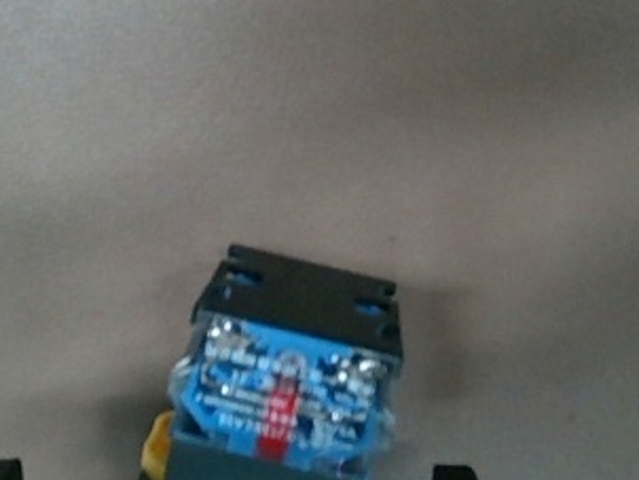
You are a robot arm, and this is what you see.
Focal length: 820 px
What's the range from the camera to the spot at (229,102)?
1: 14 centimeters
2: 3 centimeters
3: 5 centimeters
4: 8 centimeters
1

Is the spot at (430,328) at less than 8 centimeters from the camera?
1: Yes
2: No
2

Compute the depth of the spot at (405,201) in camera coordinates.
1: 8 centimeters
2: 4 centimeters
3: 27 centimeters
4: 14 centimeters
4

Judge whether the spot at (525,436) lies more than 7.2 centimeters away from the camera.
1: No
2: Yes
2

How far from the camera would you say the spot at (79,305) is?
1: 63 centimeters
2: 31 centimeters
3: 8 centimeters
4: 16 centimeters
4

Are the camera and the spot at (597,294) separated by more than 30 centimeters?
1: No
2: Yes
1

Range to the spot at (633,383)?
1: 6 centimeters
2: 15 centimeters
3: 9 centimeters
2

